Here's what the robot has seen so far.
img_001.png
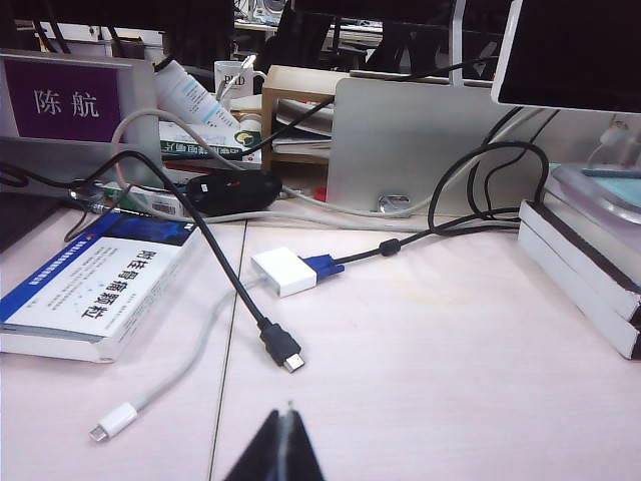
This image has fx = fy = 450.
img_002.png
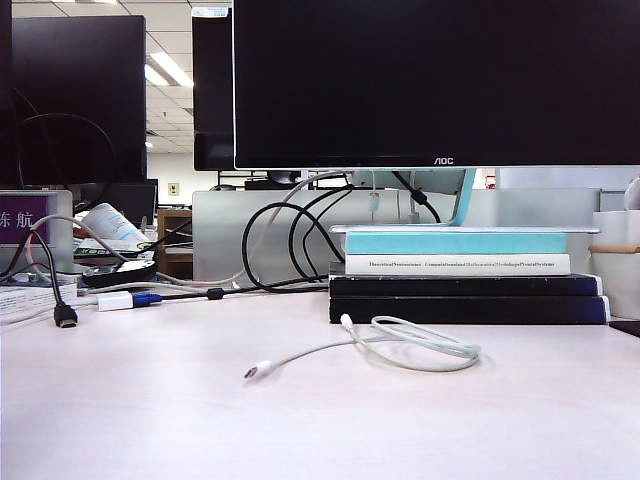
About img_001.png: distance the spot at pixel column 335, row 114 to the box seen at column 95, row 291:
0.317 meters
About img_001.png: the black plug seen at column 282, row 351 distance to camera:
0.331 meters
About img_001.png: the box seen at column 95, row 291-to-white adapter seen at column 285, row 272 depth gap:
0.063 meters
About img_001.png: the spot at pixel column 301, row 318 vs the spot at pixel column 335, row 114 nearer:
The spot at pixel column 301, row 318
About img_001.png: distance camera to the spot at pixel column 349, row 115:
0.531 meters
